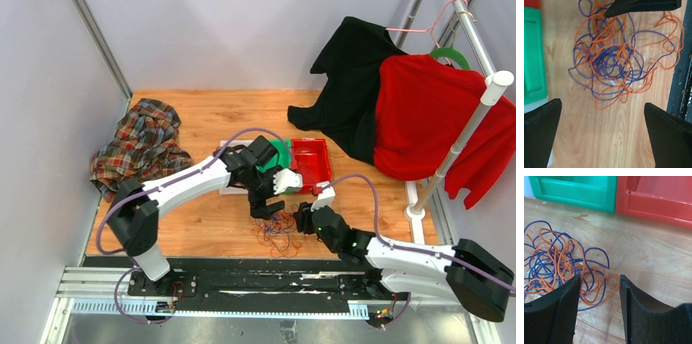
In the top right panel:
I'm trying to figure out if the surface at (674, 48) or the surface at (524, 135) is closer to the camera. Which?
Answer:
surface at (524, 135)
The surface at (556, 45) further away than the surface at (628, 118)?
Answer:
no
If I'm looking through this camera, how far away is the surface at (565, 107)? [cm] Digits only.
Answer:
25.9
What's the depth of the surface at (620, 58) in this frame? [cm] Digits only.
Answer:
24.4
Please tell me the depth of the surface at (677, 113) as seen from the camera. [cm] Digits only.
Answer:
28.8
